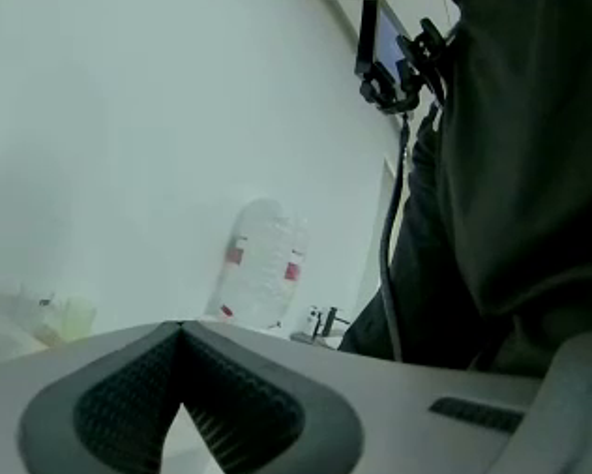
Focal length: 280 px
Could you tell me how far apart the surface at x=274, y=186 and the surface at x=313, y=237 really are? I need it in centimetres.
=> 52.3 cm
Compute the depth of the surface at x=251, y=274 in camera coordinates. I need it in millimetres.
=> 1013 mm
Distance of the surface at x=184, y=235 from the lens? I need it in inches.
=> 34.9 in
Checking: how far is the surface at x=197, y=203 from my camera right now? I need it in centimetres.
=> 91.4 cm
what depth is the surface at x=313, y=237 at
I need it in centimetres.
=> 171.9 cm
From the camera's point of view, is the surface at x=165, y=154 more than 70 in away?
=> No
